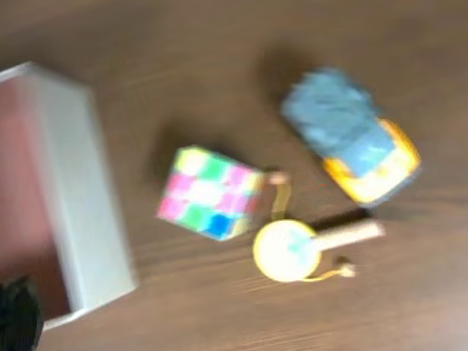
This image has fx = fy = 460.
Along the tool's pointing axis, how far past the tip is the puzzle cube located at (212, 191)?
8.8 inches
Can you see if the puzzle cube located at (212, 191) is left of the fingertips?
yes
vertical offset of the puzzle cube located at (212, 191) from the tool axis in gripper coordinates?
down: 4.4 inches
